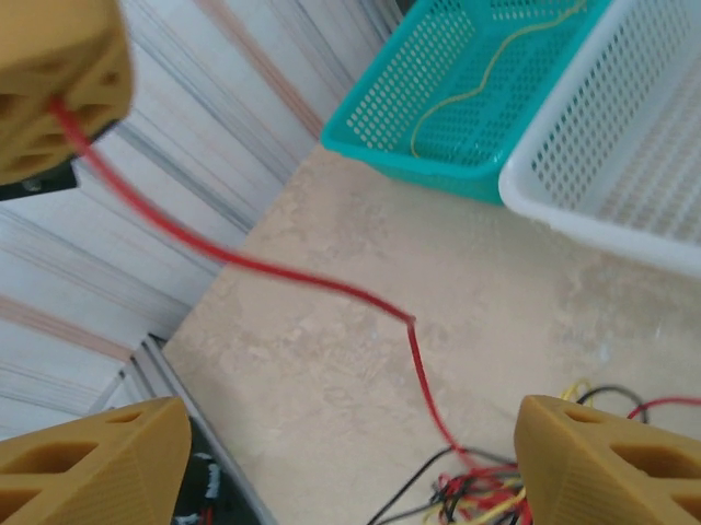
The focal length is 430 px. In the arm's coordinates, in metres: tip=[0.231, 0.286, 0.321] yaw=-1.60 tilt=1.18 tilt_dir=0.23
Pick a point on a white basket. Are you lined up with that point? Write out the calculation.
White basket: pixel (605, 164)
Going straight down, the gripper lands: below the image
Error right in the image ~ 0.112 m
Error up in the image ~ 0.294 m
Image right, in the arm's axes = (cos(yaw), sin(yaw)) = (cos(-1.60), sin(-1.60)) = (-0.029, -1.000)
Image up, in the arm's axes = (-sin(yaw), cos(yaw)) = (1.000, -0.029)
Move = error right * image right + error up * image up = 0.112 * (-0.029, -1.000) + 0.294 * (1.000, -0.029) = (0.291, -0.121) m
New position = tip + move = (0.231, 0.286) + (0.291, -0.121) = (0.522, 0.165) m
Length of the move = sqrt(0.291**2 + (-0.121)**2) = 0.315 m
Lined up (within 0.02 m)? 0.315 >= 0.02, so no
